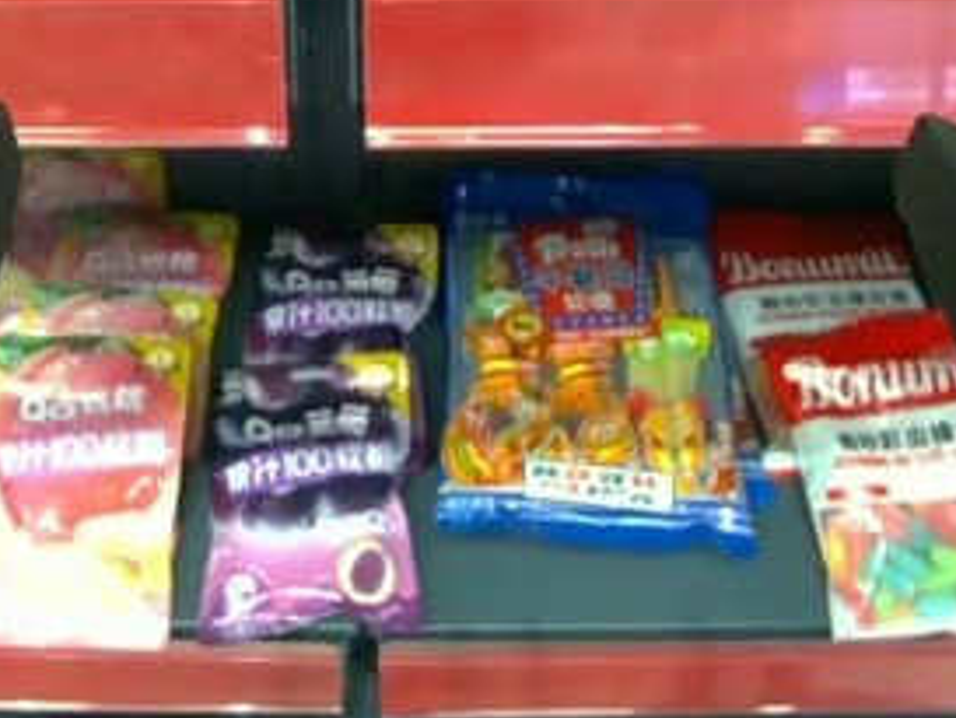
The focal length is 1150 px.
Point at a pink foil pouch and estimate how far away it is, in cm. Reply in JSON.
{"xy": [61, 499], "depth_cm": 57.2}
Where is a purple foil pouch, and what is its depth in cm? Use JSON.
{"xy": [302, 481], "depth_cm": 58.5}
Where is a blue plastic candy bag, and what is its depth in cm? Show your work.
Location: (583, 359)
Edge pixels: (453, 355), (722, 368)
Size in pixels = √((722 − 453)² + (368 − 355)²) = 269 px
Actual size ≈ 14.5 cm
Depth = focal length × actual size ÷ size in pixels = 1150 × 14.5 ÷ 269 = 62.0 cm
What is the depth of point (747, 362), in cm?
62.5
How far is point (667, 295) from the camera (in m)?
0.641
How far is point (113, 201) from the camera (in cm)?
68.2
